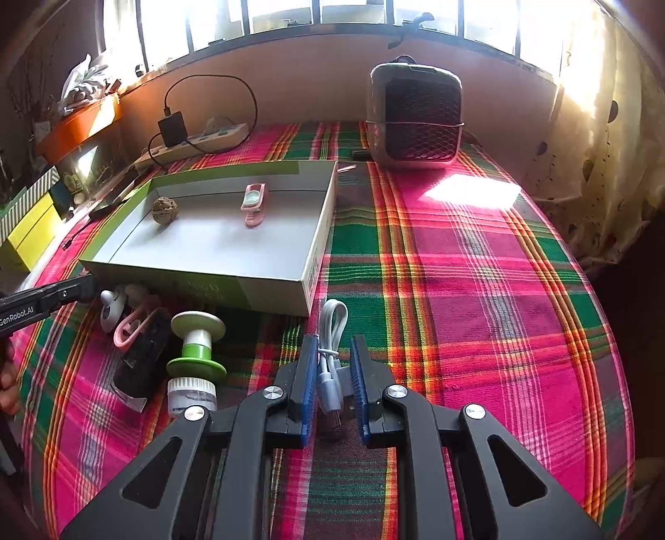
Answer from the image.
Depth to the point at (450, 315), please. Tell me briefly. -> That's 151 millimeters.
How far does the point at (223, 104) lie from the point of view of this shot? Tell me briefly. -> Maybe 424 millimeters.
What's the distance between the point at (190, 432) and the point at (174, 317)? Tell me briefly. -> Around 83 millimeters, point to point.
Say the depth of the point at (424, 366). Tell me briefly. -> Its depth is about 131 millimeters.
Now find how far the point at (280, 93) is from the point at (223, 104). Tell me briefly. -> Around 132 millimeters, point to point.
For this image, determine the depth of the point at (280, 93). Tell me briefly. -> Somewhere near 411 millimeters.
